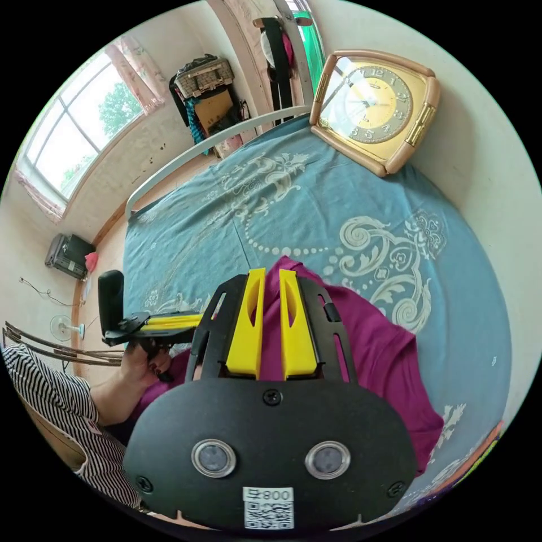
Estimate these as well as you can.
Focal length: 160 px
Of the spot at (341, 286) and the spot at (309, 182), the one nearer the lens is the spot at (341, 286).
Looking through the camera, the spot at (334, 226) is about 32 cm away.
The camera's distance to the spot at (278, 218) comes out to 36 cm.
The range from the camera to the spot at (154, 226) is 48 cm.
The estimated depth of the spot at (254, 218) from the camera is 38 cm.
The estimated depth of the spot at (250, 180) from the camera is 43 cm.
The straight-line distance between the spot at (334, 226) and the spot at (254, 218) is 19 cm.
